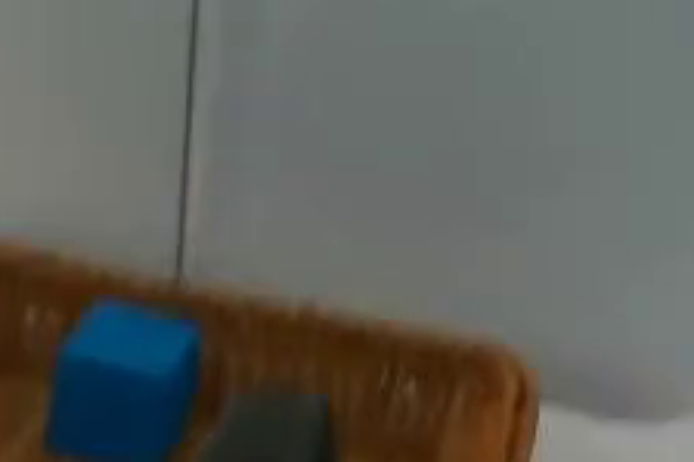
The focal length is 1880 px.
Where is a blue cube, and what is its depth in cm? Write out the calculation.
Pixel: (128, 364)
Endpoints: (53, 369), (192, 403)
Span in pixels = sqrt((192 - 53)^2 + (403 - 369)^2) = 143 px
Real span ≈ 6.2 cm
Distance = focal length * real span / span in pixels = 1880 * 6.2 / 143 = 81.5 cm
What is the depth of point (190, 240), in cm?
99.6
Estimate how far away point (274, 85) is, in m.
0.948
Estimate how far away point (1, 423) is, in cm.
85.9
